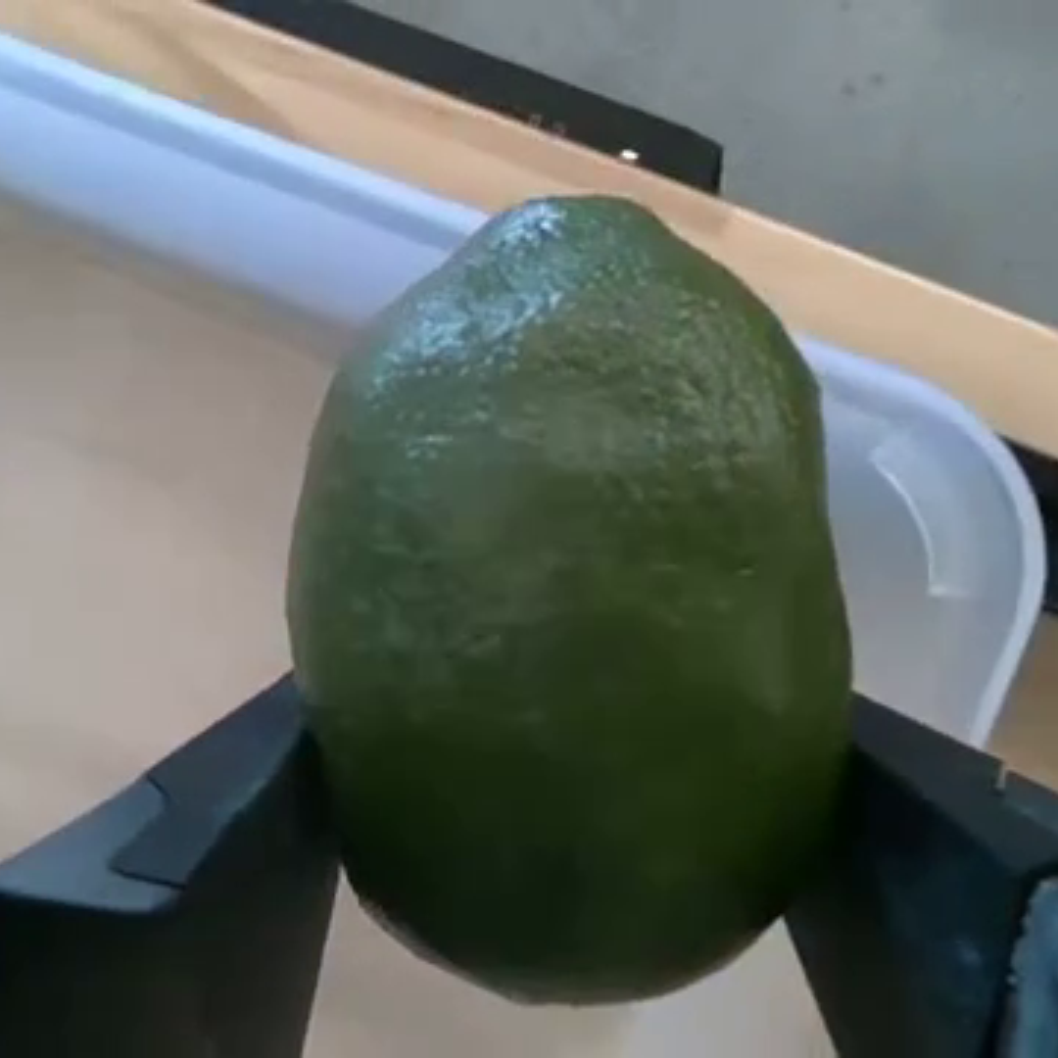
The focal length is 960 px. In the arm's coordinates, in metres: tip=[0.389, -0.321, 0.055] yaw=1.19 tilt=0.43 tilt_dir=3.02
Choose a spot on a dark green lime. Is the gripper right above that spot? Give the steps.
Dark green lime: pixel (574, 589)
Spot straight below the gripper: (563, 694)
Gap right in the image ~ 0.001 m
Gap up in the image ~ 0.012 m
Image right, in the arm's axes = (cos(yaw), sin(yaw)) = (cos(1.19), sin(1.19)) = (0.372, 0.928)
Image up, in the arm's axes = (-sin(yaw), cos(yaw)) = (-0.928, 0.372)
Move = gap right * image right + gap up * image up = 0.001 * (0.372, 0.928) + 0.012 * (-0.928, 0.372) = (-0.011, 0.005) m
Goal = tip + move = (0.389, -0.321) + (-0.011, 0.005) = (0.378, -0.316) m
Distance to move = sqrt((-0.011)**2 + 0.005**2) = 0.012 m
Lined up (within 0.02 m)? 0.012 < 0.02, so yes
